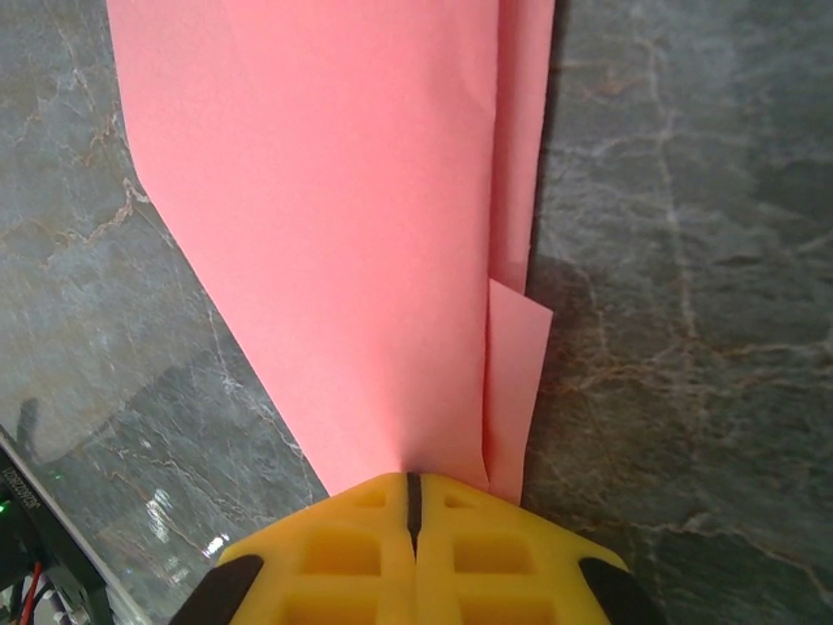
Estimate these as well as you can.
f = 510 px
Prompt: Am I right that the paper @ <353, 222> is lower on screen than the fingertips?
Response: No.

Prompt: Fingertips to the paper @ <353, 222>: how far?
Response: ~52 mm.

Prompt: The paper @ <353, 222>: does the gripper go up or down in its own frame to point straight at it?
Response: Up.

